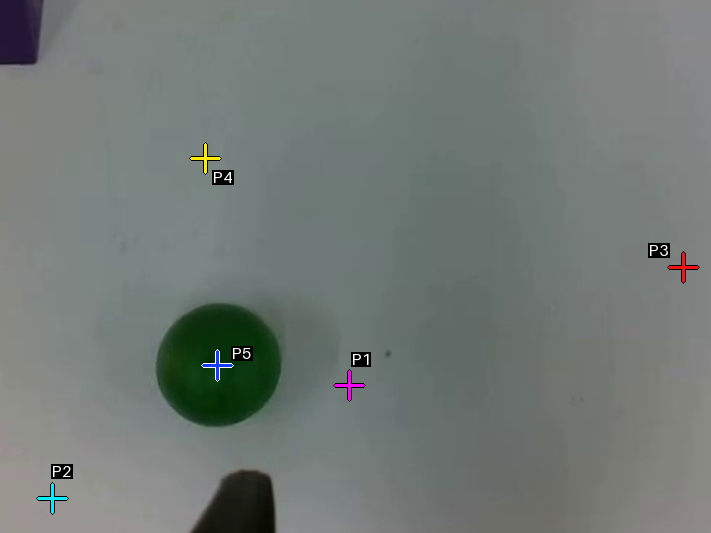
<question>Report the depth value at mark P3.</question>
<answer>Around 35.6 centimeters.</answer>
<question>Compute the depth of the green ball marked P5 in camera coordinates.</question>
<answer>Around 30.6 centimeters.</answer>
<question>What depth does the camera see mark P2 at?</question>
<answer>Around 33.0 centimeters.</answer>
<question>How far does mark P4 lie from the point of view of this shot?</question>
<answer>Around 36.5 centimeters.</answer>
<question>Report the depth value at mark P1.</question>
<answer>Around 34.2 centimeters.</answer>
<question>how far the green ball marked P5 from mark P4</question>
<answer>Around 9.9 centimeters.</answer>
